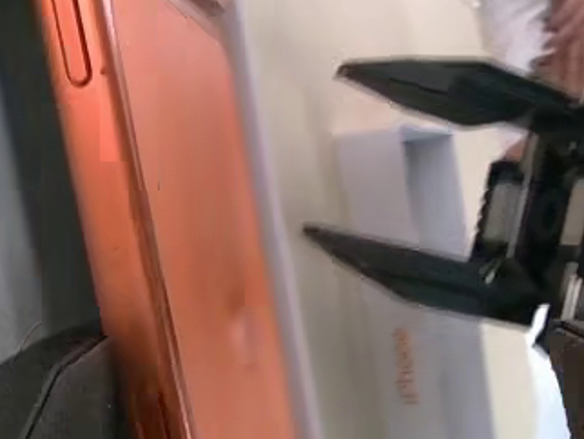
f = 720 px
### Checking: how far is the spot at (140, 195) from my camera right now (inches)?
The camera is 3.7 inches from the spot at (140, 195).

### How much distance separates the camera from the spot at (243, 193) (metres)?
0.175 metres or so.

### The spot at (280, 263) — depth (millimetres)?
I'd estimate 208 millimetres.

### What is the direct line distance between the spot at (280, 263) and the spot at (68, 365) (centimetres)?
About 12.7 centimetres.

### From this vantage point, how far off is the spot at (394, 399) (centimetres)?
28.7 centimetres, roughly.

